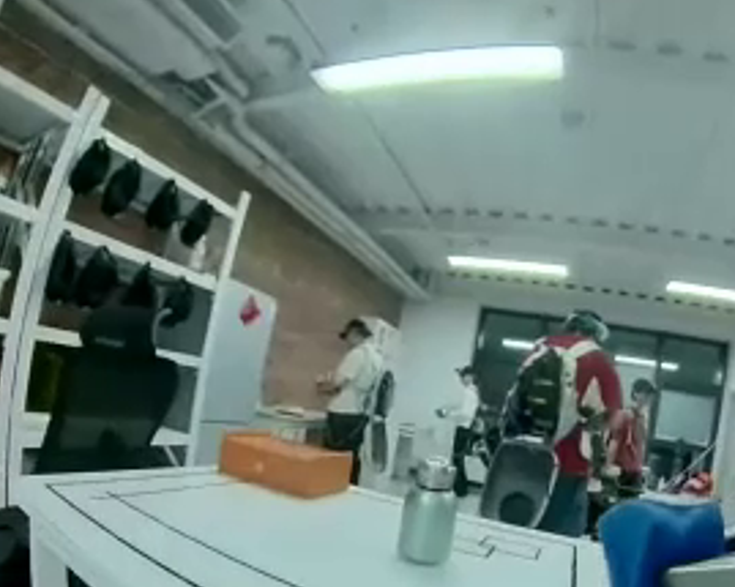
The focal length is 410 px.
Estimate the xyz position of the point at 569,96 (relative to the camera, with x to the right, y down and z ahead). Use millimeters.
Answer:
(1151, -1260, 2315)

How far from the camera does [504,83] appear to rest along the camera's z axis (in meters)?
2.413

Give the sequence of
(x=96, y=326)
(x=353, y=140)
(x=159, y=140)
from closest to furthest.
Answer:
1. (x=96, y=326)
2. (x=159, y=140)
3. (x=353, y=140)

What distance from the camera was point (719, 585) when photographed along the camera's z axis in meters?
0.131

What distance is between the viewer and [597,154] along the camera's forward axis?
268.3 cm

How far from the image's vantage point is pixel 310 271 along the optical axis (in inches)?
169.51

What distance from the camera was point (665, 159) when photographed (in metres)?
2.423

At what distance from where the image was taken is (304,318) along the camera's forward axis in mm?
4241

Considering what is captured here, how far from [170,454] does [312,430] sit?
1.476 metres

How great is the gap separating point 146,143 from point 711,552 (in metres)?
3.242

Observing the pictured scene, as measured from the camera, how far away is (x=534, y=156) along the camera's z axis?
2980 mm

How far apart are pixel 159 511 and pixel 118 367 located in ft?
2.683

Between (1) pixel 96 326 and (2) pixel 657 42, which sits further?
(2) pixel 657 42

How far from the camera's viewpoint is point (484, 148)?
10.144 ft

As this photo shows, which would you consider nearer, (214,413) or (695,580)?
(695,580)

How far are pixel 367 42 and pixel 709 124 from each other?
206.5 cm

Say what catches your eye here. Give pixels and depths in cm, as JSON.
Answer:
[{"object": "container", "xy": [430, 514], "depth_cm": 47.7}]

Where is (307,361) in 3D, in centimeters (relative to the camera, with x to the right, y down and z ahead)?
(-63.0, 68.5, 428.7)
